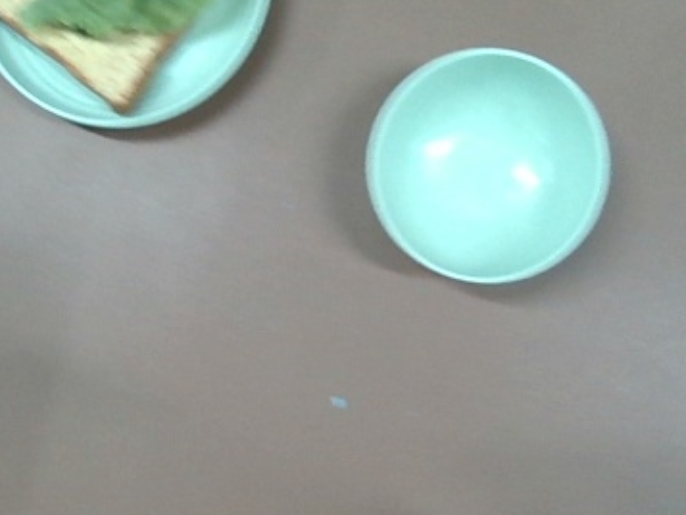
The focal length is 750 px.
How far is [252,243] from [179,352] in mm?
89

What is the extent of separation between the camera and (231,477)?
1.599 feet

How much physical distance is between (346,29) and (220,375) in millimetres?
243

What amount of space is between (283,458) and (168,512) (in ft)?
0.29

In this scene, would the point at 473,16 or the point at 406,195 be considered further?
the point at 473,16

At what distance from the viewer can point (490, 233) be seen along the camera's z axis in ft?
1.56

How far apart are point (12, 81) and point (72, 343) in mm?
174

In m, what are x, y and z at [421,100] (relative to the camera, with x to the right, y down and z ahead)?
(0.047, -0.093, 0.461)

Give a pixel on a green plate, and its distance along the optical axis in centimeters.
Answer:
(227,47), 49.3 centimeters

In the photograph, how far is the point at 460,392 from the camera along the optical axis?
48.7 cm

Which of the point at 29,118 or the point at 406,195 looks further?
the point at 29,118

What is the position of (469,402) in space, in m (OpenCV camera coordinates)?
(0.083, 0.096, 0.486)

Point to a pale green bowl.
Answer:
(489, 164)

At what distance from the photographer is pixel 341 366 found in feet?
1.61

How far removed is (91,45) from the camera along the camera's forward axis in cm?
48.2

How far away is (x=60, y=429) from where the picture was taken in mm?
493

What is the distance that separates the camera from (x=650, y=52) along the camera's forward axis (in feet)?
1.63

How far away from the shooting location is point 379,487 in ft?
1.59
